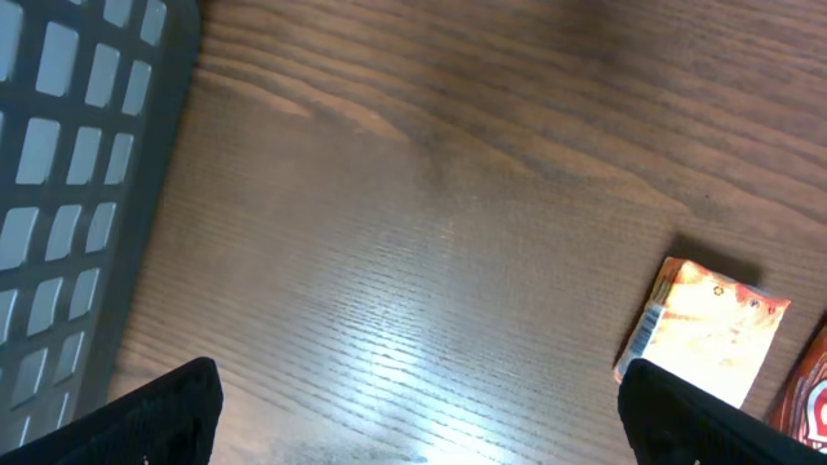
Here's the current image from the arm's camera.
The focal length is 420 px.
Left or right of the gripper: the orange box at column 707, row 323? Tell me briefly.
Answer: right
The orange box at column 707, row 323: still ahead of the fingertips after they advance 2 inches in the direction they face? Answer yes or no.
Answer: yes
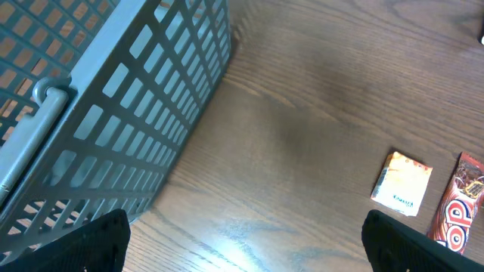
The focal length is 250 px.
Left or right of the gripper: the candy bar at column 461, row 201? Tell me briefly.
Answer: right
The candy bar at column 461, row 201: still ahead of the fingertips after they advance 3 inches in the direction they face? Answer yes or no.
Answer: yes
